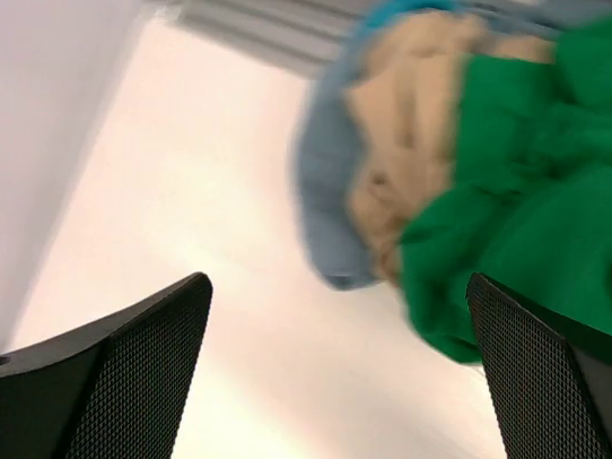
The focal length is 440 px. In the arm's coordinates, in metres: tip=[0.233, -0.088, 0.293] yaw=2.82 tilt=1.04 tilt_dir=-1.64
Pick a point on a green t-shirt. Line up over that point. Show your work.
Green t-shirt: pixel (565, 204)
Spot straight below the gripper: (430, 274)
Offset right in the image ≈ 0.076 m
Offset up in the image ≈ 0.035 m
Image right, in the arm's axes = (cos(yaw), sin(yaw)) = (cos(2.82), sin(2.82)) = (-0.949, 0.316)
Image up, in the arm's axes = (-sin(yaw), cos(yaw)) = (-0.316, -0.949)
Move = offset right × image right + offset up × image up = 0.076 × (-0.949, 0.316) + 0.035 × (-0.316, -0.949) = (-0.083, -0.009) m
New position = tip + move = (0.233, -0.088) + (-0.083, -0.009) = (0.150, -0.097) m
Distance to move = √((-0.083)² + (-0.009)²) = 0.083 m
Lined up to begin with (within 0.02 m)? 0.083 ≥ 0.02, so no
